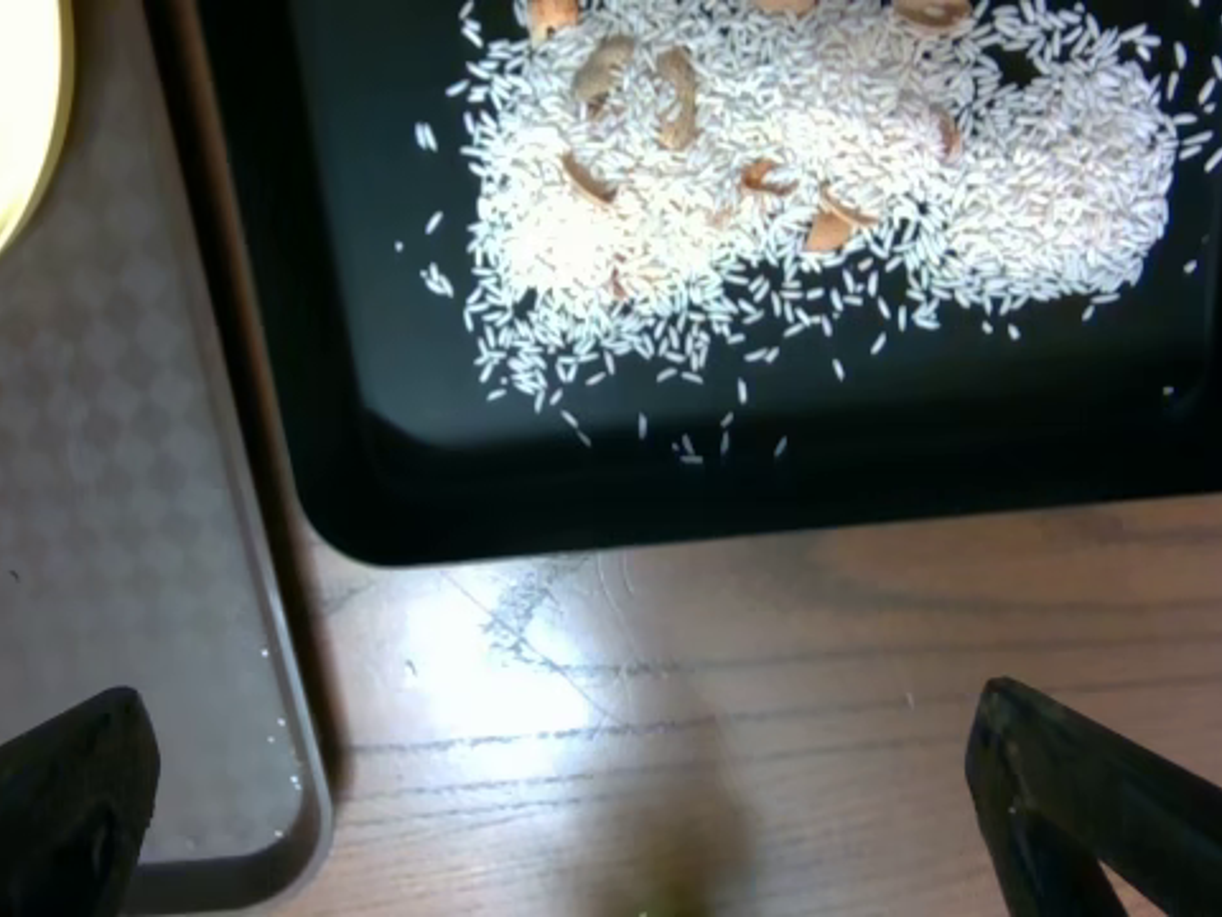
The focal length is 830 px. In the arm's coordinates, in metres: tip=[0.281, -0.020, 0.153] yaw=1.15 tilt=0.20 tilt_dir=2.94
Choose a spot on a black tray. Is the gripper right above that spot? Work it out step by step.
Black tray: pixel (1195, 396)
Going straight down, the gripper lands at: (572, 446)
Gap right in the image: about 0.182 m
Gap up in the image: about 0.018 m
Image right, in the arm's axes = (cos(yaw), sin(yaw)) = (cos(1.15), sin(1.15)) = (0.408, 0.913)
Image up, in the arm's axes = (-sin(yaw), cos(yaw)) = (-0.913, 0.408)
Move = gap right * image right + gap up * image up = 0.182 * (0.408, 0.913) + 0.018 * (-0.913, 0.408) = (0.058, 0.174) m
Goal = tip + move = (0.281, -0.020) + (0.058, 0.174) = (0.339, 0.154) m
Distance to move = sqrt(0.058^2 + 0.174^2) = 0.183 m
Lined up (within 0.02 m)? 0.183 >= 0.02, so no
